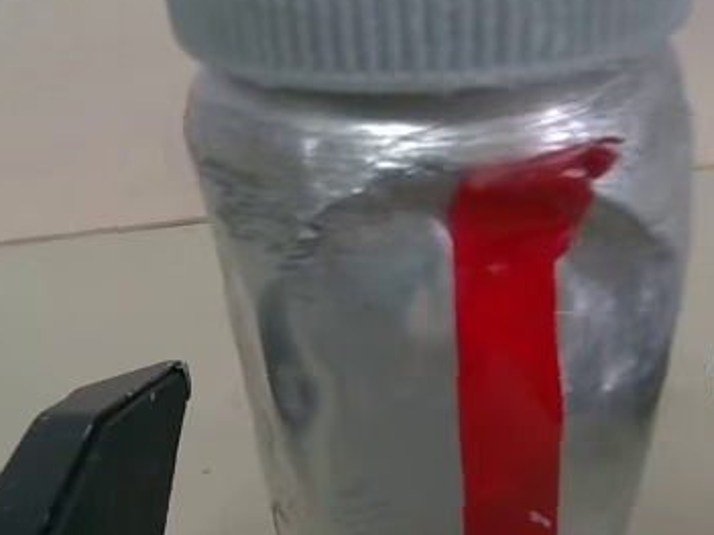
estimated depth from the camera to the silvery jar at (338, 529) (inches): 3.7
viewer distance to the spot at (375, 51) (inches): 2.5
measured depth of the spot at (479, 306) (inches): 2.9
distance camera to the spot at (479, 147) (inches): 2.6
